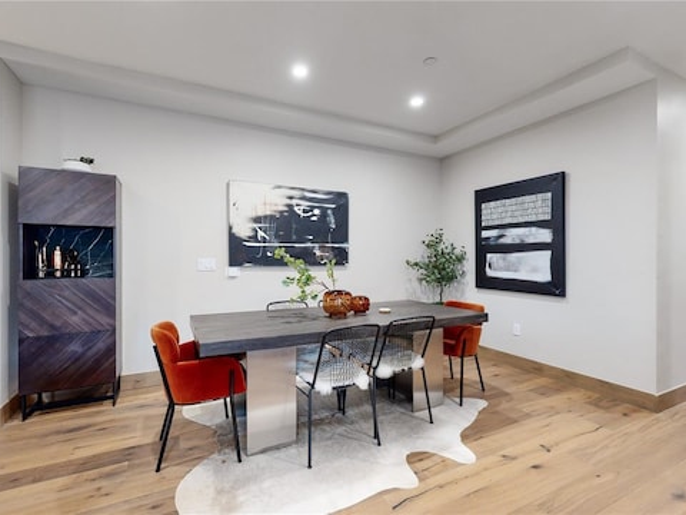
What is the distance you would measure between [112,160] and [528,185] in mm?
4164

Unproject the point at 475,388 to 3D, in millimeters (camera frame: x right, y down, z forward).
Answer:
(1253, 1240, 3425)

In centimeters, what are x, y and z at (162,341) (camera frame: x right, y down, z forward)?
(-104, 48, 207)

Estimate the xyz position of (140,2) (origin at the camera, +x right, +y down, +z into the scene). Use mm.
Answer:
(-1251, -1578, 2229)

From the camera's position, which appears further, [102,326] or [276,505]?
[102,326]

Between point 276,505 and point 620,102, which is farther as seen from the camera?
point 620,102

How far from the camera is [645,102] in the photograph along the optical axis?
2.98 m

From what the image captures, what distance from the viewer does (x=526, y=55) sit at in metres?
2.78

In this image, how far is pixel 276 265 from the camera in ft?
13.3

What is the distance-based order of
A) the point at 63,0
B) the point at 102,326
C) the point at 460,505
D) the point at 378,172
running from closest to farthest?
the point at 460,505
the point at 63,0
the point at 102,326
the point at 378,172

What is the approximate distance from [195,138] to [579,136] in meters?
3.78

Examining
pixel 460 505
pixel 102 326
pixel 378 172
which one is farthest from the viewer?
pixel 378 172

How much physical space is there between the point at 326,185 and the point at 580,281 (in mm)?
2856

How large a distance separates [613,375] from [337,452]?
2.58 m

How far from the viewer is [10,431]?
2573 millimetres

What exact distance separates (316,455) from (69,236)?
2.84 m

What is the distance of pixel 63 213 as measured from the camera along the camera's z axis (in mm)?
2819

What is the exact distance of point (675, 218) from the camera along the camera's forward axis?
3072 mm

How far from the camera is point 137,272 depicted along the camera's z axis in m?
3.43

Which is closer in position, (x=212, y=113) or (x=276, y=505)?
(x=276, y=505)

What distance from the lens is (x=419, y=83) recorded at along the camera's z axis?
3.25 meters

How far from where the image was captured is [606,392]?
322 centimetres

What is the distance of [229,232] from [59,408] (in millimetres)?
2055
